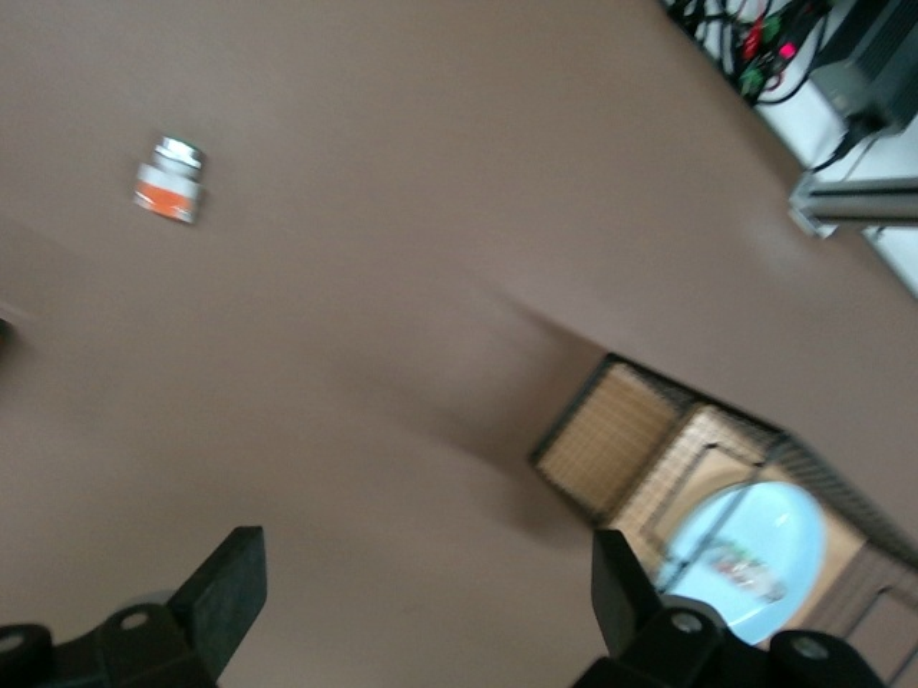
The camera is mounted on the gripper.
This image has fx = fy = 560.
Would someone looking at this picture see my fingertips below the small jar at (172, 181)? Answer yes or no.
yes
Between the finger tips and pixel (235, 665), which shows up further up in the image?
the finger tips
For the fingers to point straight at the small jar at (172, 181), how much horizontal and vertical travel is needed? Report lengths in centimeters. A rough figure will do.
23 centimeters left and 18 centimeters up
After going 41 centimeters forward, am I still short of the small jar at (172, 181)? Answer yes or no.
no
